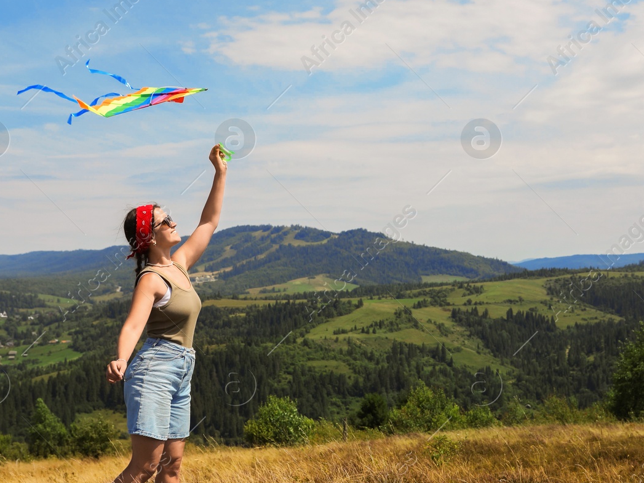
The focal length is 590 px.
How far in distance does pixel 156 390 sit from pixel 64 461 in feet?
51.7

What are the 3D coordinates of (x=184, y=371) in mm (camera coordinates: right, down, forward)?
(-875, 838, 3802)

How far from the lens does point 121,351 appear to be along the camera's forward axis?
130 inches

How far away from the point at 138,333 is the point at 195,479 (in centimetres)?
344

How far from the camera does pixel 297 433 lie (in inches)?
1328

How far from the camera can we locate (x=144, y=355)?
145 inches

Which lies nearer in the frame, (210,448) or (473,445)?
(473,445)

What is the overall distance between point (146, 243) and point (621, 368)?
48476mm

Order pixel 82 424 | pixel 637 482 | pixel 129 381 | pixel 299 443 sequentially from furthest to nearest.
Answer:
pixel 82 424, pixel 299 443, pixel 637 482, pixel 129 381

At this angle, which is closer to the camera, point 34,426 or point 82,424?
point 82,424

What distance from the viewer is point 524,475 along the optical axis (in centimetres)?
536

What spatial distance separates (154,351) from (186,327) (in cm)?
25

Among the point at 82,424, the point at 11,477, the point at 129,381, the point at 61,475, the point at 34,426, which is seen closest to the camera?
the point at 129,381

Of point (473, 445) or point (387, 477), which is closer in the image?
point (387, 477)

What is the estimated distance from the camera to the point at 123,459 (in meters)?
12.0

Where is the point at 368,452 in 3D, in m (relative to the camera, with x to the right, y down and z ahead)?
(0.62, 2.77, 7.61)

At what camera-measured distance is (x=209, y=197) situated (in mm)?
4669

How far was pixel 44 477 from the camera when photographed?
8539 mm

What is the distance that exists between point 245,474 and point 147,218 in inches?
119

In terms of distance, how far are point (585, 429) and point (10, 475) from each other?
11.7m

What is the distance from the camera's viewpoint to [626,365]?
145 ft

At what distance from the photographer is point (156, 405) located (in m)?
3.63

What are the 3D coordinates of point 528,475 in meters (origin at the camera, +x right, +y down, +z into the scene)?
(1.94, 2.20, 5.34)
